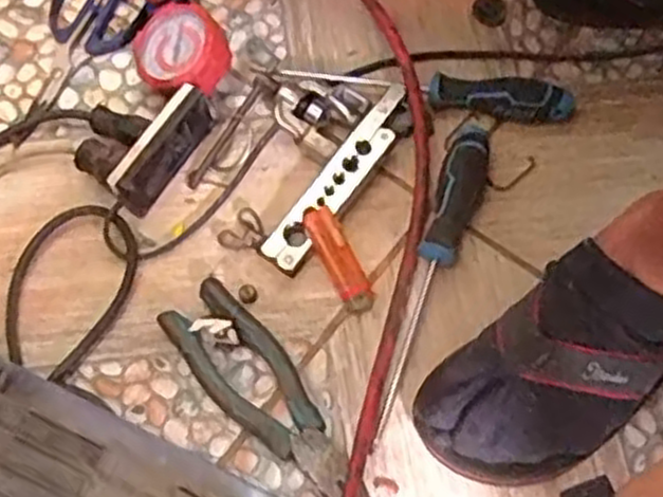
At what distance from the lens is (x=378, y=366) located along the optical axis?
56.6cm

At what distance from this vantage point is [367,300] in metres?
0.583

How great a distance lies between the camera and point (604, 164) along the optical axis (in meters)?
0.641

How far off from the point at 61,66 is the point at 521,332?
42.3 centimetres

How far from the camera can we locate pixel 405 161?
0.648 meters

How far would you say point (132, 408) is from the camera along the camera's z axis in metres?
0.559

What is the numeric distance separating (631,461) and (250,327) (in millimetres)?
273

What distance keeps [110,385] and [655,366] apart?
36.4cm

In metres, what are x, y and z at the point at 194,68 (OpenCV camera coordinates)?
(-0.104, -0.137, 0.624)

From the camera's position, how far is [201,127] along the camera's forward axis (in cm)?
64.3

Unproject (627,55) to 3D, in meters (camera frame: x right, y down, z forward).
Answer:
(0.250, -0.163, 0.688)

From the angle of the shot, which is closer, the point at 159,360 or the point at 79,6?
the point at 159,360

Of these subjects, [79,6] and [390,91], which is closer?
[390,91]

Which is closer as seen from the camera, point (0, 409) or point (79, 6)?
point (0, 409)

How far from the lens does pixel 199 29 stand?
63.9 centimetres

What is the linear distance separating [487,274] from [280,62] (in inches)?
9.78

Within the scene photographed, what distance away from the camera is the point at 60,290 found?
595mm

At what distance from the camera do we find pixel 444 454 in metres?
0.535

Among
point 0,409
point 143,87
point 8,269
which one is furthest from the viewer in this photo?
point 143,87

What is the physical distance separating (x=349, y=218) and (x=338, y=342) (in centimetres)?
10.0

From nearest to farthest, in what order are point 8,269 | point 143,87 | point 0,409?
point 0,409
point 8,269
point 143,87

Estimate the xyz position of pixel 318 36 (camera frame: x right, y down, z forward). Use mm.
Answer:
(-11, -180, 696)

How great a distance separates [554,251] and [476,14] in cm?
22.5
